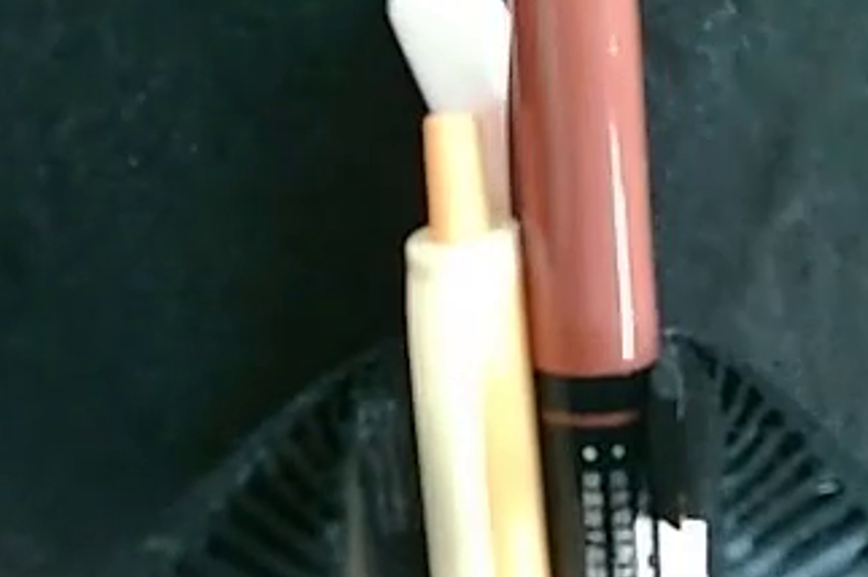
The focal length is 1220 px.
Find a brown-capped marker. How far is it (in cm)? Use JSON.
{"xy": [580, 160], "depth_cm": 11.1}
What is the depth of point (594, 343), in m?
0.11
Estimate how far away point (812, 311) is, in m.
0.17
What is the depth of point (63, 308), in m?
0.13
